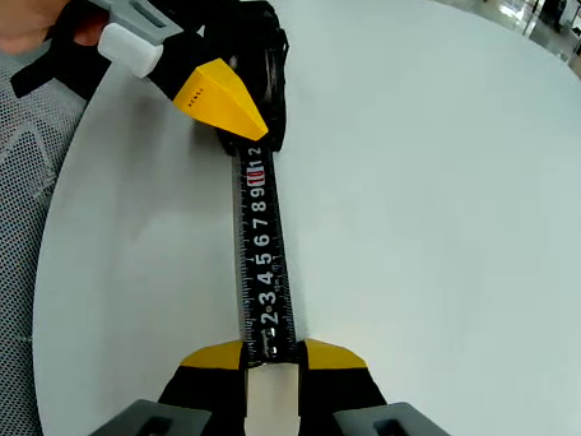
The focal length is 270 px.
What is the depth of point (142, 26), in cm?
9.8
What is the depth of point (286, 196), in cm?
16.3
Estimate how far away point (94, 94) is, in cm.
23.4
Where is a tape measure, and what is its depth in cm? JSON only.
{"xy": [269, 334], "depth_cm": 10.7}
